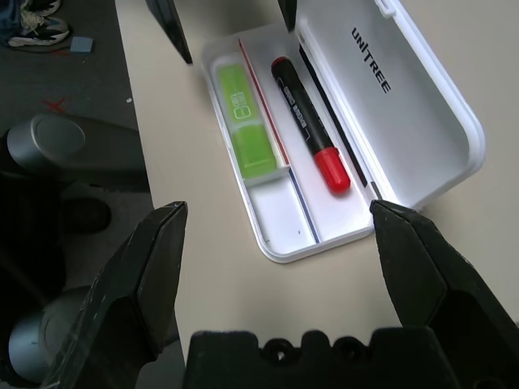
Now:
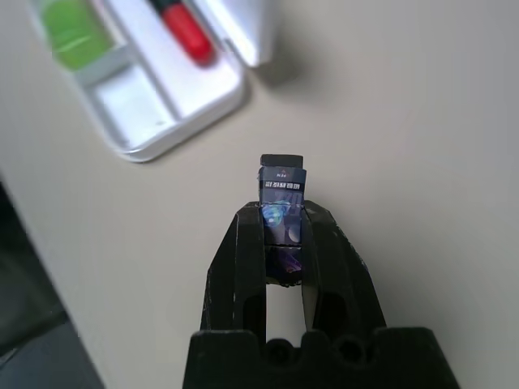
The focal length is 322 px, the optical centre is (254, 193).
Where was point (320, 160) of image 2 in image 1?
hidden
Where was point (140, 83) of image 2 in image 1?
[289, 195]
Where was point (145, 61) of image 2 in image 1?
[296, 181]
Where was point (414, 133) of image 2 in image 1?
out of view
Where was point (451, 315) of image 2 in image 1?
out of view
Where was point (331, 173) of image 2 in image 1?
hidden
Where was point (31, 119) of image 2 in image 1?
[198, 202]
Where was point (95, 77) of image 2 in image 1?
[254, 182]
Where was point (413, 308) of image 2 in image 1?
out of view
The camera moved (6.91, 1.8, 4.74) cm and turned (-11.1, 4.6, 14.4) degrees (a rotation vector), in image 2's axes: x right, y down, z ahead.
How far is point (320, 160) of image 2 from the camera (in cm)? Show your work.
Match in image 1: hidden, so can't triangulate
Depth by eye ≈ 18.3 cm
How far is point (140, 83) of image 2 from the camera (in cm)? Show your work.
Match in image 1: (289, 195)
Lens distortion: small
Corrected for the turn = (289, 195) rotated by (11.1, -4.6, -14.4) degrees = (255, 127)
Disparity in x = 255 − 140 = 115 px
Pixels from centre = 255 − 254 = 1 px
Depth = (focal length × move right − pixels from centre × move ahead) / disparity = (322 × 6.91 − 1 × 4.74) / 115 = (2225.02 − 4.74) / 115 = 2220.28 / 115 = 19.3 cm
